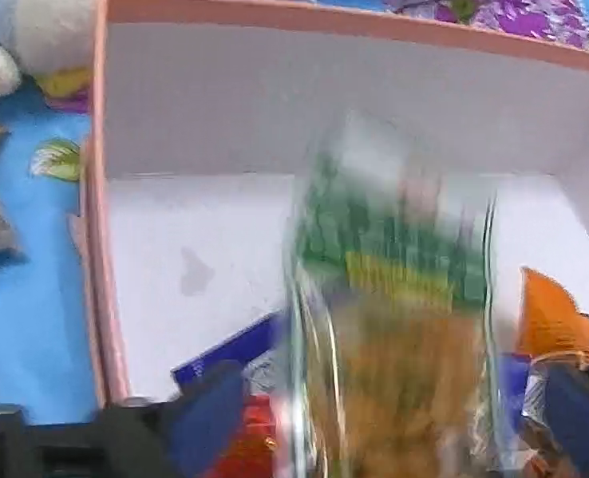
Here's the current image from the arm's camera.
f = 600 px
Input: Distance from camera to the pink box at pixel 316,13: does it exceed 55 centimetres? (yes/no)
Output: no
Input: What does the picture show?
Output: It shows a blurred green and orange-brown packet between dark gripper parts, over an open white-lined box with other colourful packets in it.
Input: For pixel 565,50 and the blurred green-and-orange packet at pixel 397,307, which is farther from the camera?
Output: pixel 565,50
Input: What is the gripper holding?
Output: It seems to be holding a clear-edged packet with a green top and an orange-brown lower part.
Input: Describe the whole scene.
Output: A blurred packet with a green top and an orange-brown lower part is in front of an open box with a white inside and pinkish edges. Other packets, with red, blue and orange parts, are low in the view. Outside the box is a bright blue surface with colourful patterns, and dark, blurred gripper parts show at the bottom corners.
